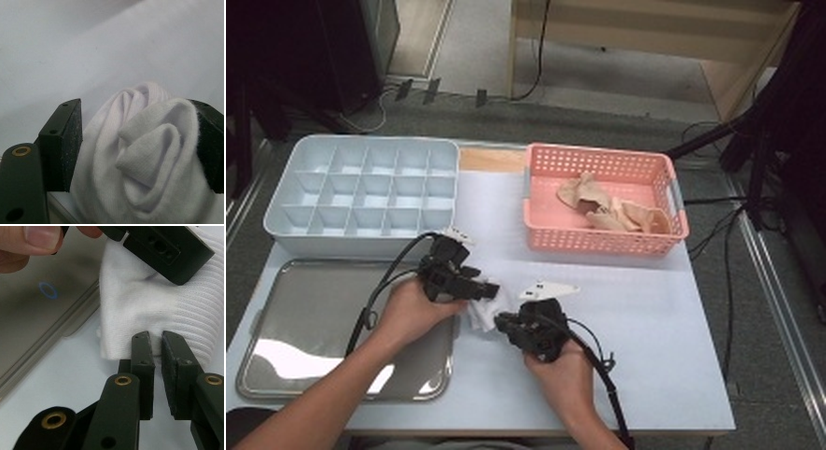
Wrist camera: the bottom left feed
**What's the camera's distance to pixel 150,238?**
78 millimetres

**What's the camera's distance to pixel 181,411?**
71 millimetres

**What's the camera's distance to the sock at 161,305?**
95 millimetres

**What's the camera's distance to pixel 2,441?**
138 millimetres

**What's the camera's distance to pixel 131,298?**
103 millimetres

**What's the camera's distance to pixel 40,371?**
152 millimetres

